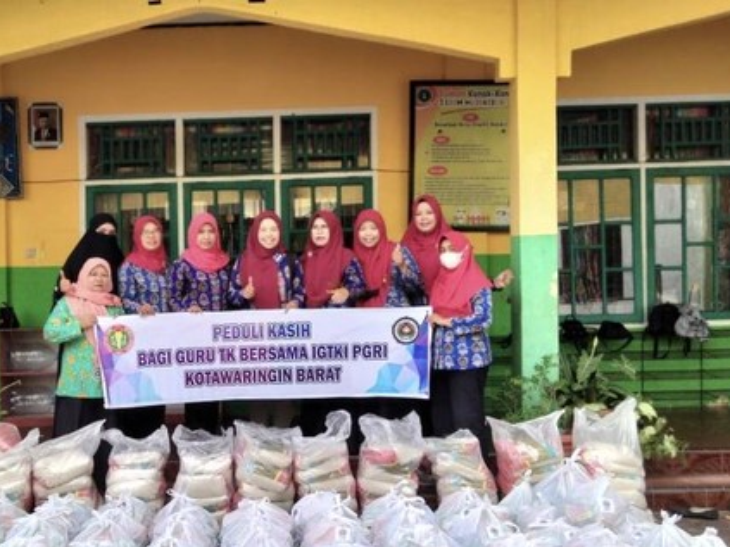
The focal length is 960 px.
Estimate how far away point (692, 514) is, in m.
5.727
